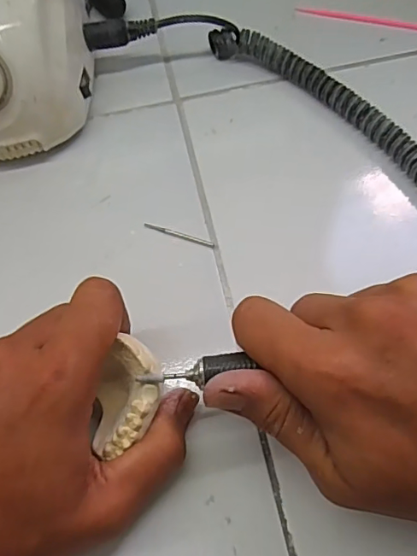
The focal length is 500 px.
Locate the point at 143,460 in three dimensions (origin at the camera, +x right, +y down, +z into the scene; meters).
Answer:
(-0.028, 0.079, 0.213)

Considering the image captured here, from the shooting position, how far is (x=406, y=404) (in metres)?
0.175

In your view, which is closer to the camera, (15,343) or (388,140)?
(15,343)

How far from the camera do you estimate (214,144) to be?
32.6 cm

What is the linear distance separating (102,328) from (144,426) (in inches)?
1.92

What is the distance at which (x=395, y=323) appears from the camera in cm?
18.2

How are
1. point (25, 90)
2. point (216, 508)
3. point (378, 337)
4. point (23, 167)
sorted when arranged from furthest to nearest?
point (23, 167) > point (25, 90) > point (216, 508) > point (378, 337)

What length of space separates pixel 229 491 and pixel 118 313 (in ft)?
0.324

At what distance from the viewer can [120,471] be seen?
0.210 meters

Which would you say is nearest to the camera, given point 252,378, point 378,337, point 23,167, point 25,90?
point 378,337

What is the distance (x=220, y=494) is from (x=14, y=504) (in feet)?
0.304

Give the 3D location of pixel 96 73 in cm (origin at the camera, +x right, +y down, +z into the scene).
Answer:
(-7.6, -13.9, 35.5)

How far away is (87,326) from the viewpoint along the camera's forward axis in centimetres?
21.3

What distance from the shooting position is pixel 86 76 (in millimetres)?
325

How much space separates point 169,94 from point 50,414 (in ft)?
0.776

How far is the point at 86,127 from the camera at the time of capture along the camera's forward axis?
1.101 ft

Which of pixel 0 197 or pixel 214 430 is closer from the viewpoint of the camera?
pixel 214 430

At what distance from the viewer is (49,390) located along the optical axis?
194 millimetres

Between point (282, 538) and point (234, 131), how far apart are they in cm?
23.8

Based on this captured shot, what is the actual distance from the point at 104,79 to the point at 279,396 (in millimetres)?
258

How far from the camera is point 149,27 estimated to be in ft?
1.099

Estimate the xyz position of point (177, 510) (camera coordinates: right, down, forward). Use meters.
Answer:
(-0.015, 0.109, 0.229)
